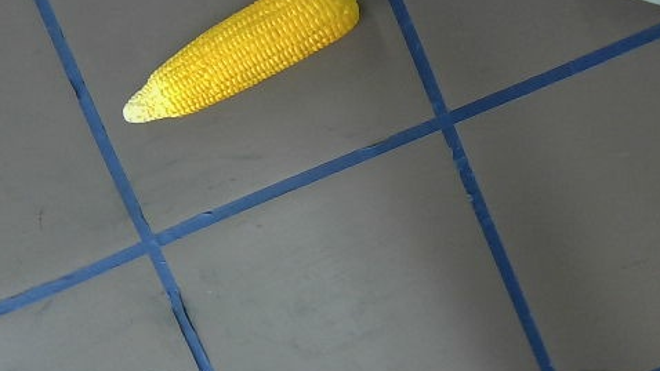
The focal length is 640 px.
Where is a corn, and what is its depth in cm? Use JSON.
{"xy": [309, 13], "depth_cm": 42.1}
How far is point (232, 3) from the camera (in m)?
0.469
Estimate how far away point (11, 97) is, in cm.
48.1
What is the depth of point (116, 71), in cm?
47.6
